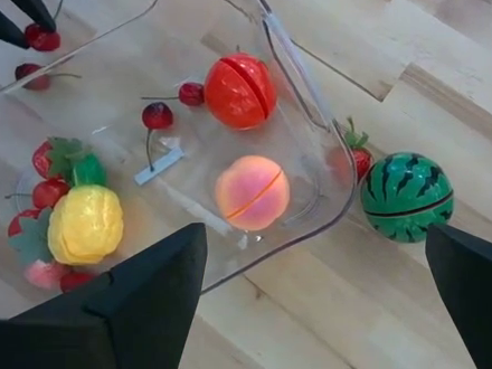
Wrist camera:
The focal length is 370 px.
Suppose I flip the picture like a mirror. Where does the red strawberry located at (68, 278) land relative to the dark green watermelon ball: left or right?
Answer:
Right.
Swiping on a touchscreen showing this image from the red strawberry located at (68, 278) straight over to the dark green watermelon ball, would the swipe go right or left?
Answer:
Right.
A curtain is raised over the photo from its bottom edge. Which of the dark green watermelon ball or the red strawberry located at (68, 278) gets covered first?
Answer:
The red strawberry.
